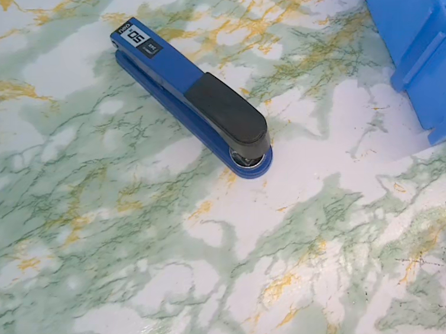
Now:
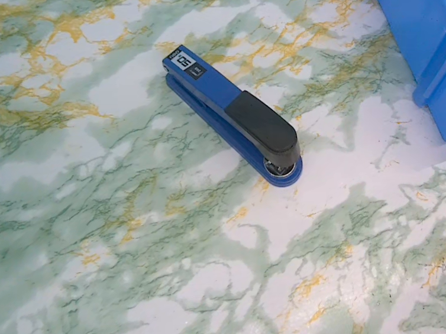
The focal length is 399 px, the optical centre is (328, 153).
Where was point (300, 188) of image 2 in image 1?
[269, 180]
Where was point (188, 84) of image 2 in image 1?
[142, 63]
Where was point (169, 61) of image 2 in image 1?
[118, 36]
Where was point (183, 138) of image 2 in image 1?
[136, 123]
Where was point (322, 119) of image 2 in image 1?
[294, 103]
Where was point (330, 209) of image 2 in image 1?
[303, 202]
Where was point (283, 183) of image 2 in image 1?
[250, 175]
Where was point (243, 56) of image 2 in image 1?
[205, 32]
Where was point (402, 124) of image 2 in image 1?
[379, 110]
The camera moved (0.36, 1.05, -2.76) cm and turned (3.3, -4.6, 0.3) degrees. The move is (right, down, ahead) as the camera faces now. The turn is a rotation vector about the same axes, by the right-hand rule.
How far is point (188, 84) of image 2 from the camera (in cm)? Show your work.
Same point in image 1: (142, 63)
Lens distortion: small, but non-square pixels can throw off triangulation
Depth by eye ~ 33.5 cm
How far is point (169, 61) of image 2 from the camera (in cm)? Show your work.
Same point in image 1: (118, 36)
Lens distortion: small, but non-square pixels can throw off triangulation
Depth by eye ~ 34.5 cm
